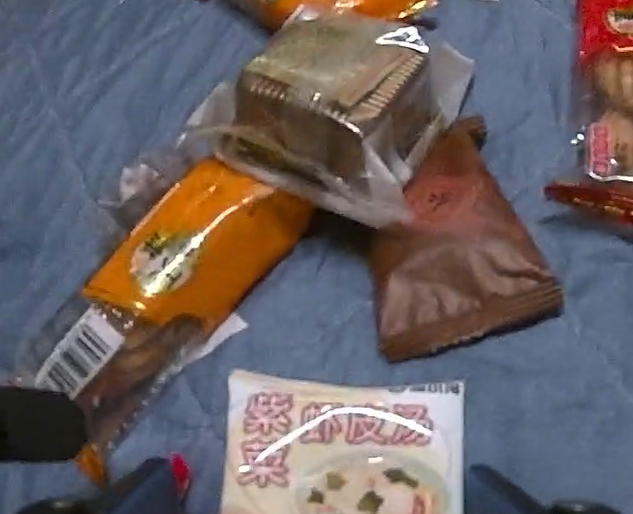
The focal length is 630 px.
### Find a white soup packet and give the pixel.
(343,500)

### Give a pixel on a brown pouch, and its distance along the optical axis in meters.
(449,260), 0.189 m

### How much more distant than point (498,292) is point (77,52)? Use meters. Leave out the unit.
0.165

### Find the blue quilted cover and give the pixel.
(619,396)

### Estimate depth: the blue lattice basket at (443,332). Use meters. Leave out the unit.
not in frame

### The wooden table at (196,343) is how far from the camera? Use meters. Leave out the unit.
no wooden table in view

### Give the pixel coordinates of a long orange snack bag.
(185,252)

